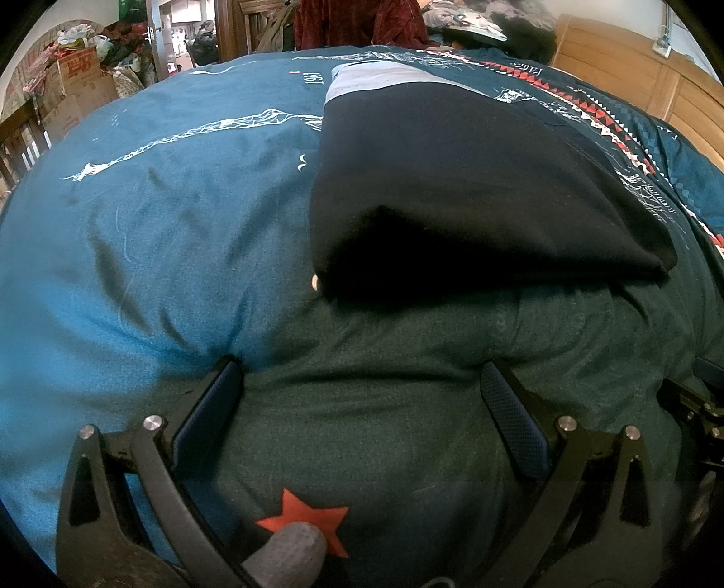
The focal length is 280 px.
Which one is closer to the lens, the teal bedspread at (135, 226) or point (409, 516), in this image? point (409, 516)
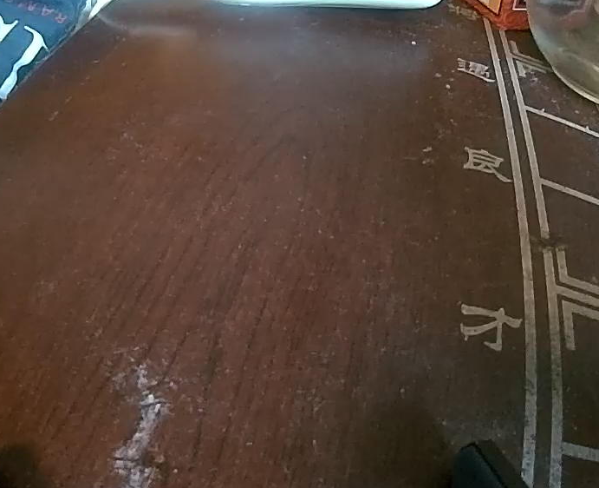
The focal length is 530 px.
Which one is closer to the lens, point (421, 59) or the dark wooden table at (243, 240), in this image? dark wooden table at (243, 240)
